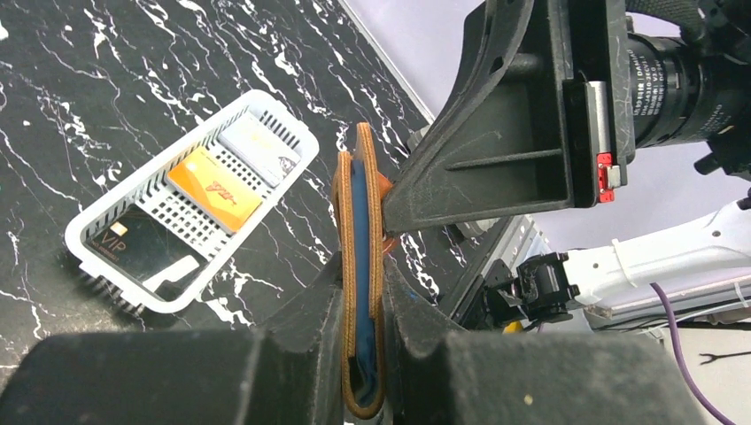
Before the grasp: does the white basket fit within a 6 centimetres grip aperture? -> No.
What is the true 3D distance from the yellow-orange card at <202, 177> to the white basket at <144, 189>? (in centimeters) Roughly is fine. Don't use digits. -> Six centimetres.
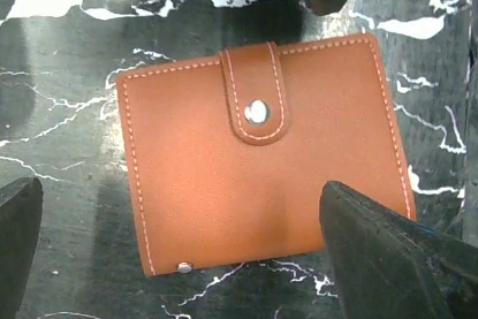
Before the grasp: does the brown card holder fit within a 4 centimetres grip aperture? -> No.
